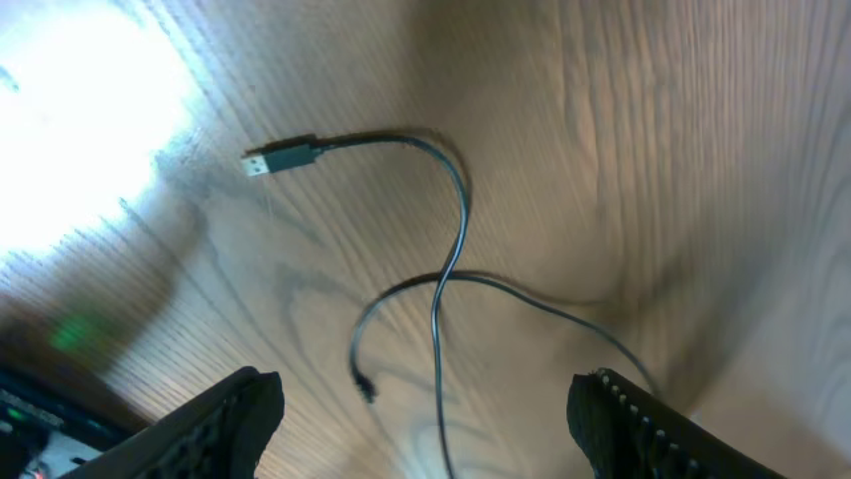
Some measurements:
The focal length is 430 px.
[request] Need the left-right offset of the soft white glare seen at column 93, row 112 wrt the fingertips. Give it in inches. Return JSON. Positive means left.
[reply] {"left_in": 6.6}
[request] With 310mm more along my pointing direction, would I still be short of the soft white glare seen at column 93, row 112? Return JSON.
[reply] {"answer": false}
